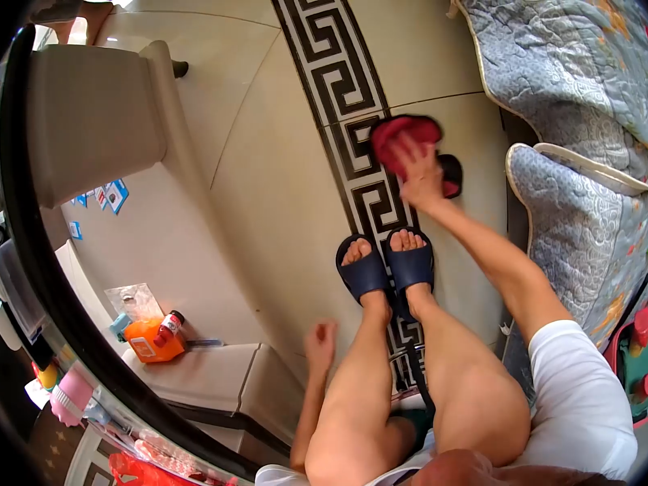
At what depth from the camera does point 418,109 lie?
465 mm

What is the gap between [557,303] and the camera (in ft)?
0.600

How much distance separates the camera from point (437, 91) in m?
0.499

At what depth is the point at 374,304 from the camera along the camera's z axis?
523 mm

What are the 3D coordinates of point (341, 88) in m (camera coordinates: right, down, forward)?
(0.031, -0.308, 0.426)

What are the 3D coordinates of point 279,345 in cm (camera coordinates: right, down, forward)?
(-11.1, 24.9, 56.2)

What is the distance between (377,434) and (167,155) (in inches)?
20.85

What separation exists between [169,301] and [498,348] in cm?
98.5

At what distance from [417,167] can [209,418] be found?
63.4 centimetres

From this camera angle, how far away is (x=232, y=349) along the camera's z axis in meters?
0.529

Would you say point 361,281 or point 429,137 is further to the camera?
point 361,281

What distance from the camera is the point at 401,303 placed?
1.963ft

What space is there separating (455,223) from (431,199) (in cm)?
7.3

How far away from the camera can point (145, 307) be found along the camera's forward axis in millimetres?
547

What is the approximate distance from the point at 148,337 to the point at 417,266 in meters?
0.687

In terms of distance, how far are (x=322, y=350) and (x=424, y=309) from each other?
8.59 inches

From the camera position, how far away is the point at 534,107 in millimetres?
205

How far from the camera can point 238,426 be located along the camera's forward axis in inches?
14.52

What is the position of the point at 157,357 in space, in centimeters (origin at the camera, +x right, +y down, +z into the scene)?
(-44.6, 30.4, 50.2)
